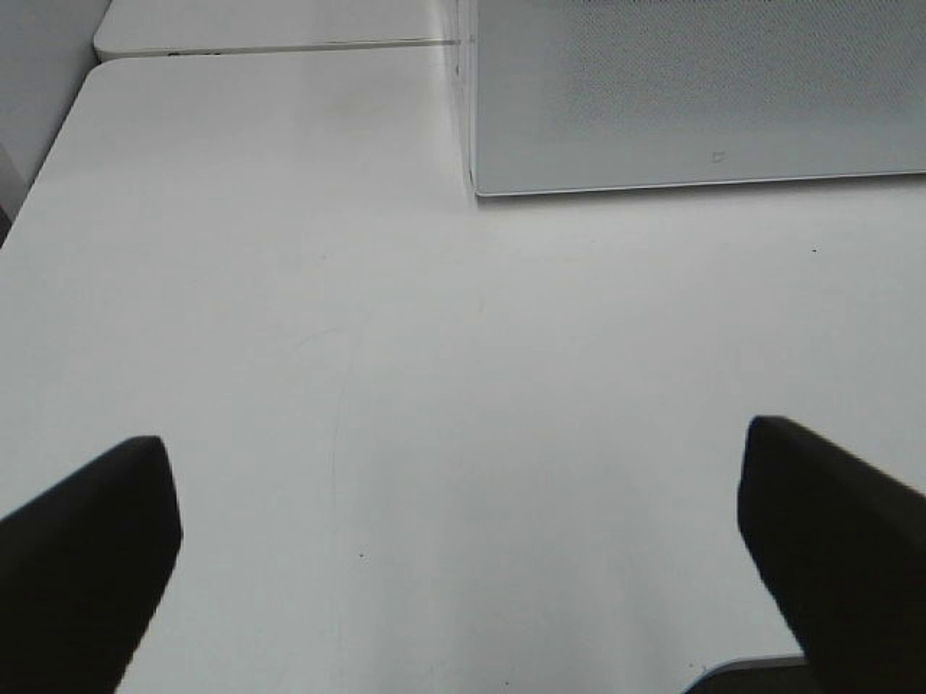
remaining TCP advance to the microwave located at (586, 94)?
38.8 cm

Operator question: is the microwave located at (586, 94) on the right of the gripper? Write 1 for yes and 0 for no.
1

